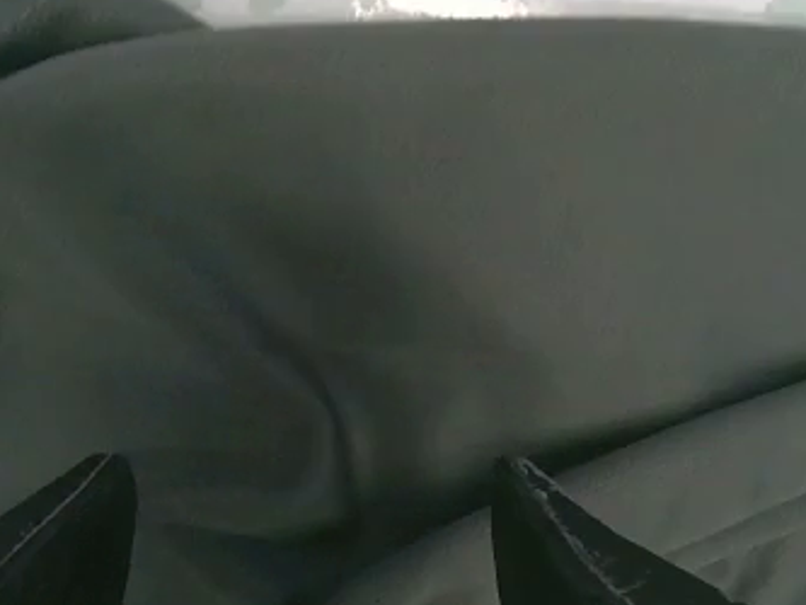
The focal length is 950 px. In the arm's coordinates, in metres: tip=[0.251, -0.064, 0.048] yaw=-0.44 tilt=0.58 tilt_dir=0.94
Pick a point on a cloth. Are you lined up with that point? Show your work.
Cloth: at (371, 340)
Where the gripper would land: (293, 397)
Offset right in the image ~ 0.015 m
Offset up in the image ~ 0.010 m
Image right, in the arm's axes = (cos(yaw), sin(yaw)) = (cos(-0.44), sin(-0.44)) = (0.905, -0.426)
Image up, in the arm's axes = (-sin(yaw), cos(yaw)) = (0.426, 0.905)
Move = offset right * image right + offset up * image up = 0.015 * (0.905, -0.426) + 0.010 * (0.426, 0.905) = (0.018, 0.003) m
Goal = tip + move = (0.251, -0.064) + (0.018, 0.003) = (0.269, -0.061) m
Length of the move = sqrt(0.018**2 + 0.003**2) = 0.018 m
Lined up (within 0.02 m)? 0.018 < 0.02, so yes
